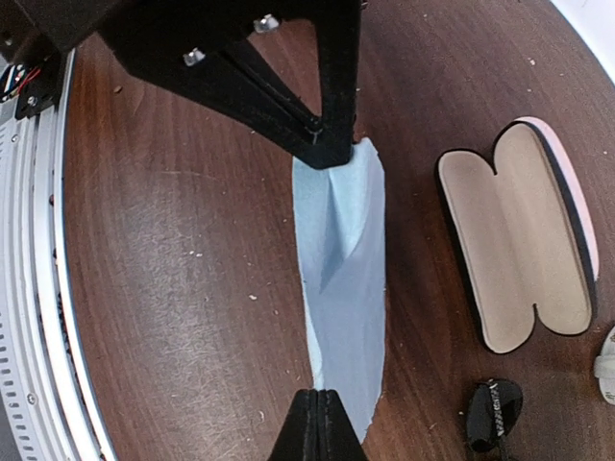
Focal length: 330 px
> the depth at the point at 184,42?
The distance from the camera to the point at 184,42 is 6.4 cm.
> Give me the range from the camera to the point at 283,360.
The point at 283,360 appears at a camera distance of 21.4 cm.
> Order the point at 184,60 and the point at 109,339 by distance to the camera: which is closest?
Of the point at 184,60 and the point at 109,339, nearest the camera position is the point at 184,60.
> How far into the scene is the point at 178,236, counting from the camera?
In camera coordinates, the point at 178,236 has a depth of 23.4 cm.
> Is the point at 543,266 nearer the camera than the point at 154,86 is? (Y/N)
Y
